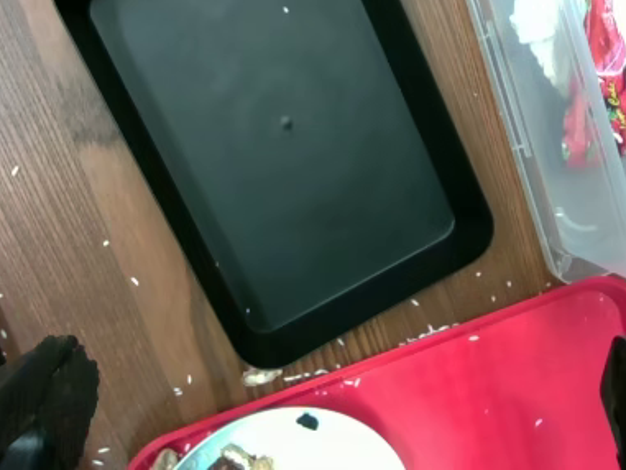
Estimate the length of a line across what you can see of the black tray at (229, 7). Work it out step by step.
True size ≈ 19.7 cm
Opposite edges: (145, 175), (417, 39)
Size in pixels = √((417 - 145)² + (175 - 39)²) = 304 px
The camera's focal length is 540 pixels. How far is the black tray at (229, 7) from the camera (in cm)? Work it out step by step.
Distance = focal length × true size / size in pixels = 540 × 19.7 / 304 = 35.0 cm
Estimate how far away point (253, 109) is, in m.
0.352
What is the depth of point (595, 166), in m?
0.395
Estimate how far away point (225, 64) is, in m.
0.346
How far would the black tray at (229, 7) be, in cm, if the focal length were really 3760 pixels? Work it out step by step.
Distance = focal length × true size / size in pixels = 3760 × 19.7 / 304 = 243.7 cm
